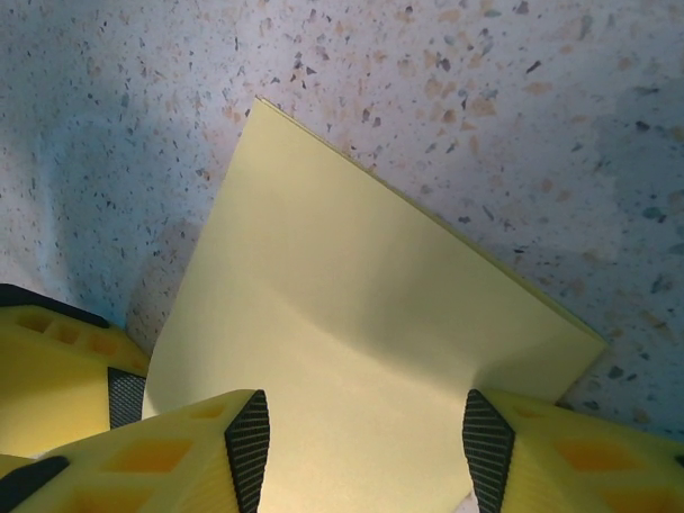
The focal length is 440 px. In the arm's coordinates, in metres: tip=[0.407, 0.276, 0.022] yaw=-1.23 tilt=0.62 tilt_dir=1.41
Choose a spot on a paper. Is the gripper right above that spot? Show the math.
Paper: pixel (360, 311)
Spot straight below the gripper: (394, 387)
Offset right in the picture ≈ -0.009 m
Offset up in the picture ≈ 0.018 m
Picture right, in the arm's axes = (cos(yaw), sin(yaw)) = (cos(-1.23), sin(-1.23)) = (0.334, -0.942)
Picture up, in the arm's axes = (-sin(yaw), cos(yaw)) = (0.942, 0.334)
Move = offset right * picture right + offset up * picture up = -0.009 * (0.334, -0.942) + 0.018 * (0.942, 0.334) = (0.014, 0.014) m
Target = tip + move = (0.407, 0.276) + (0.014, 0.014) = (0.421, 0.290) m
Distance to move = sqrt(0.014^2 + 0.014^2) = 0.01980 m
Lined up (within 0.02 m)? 0.01980 < 0.02, so yes
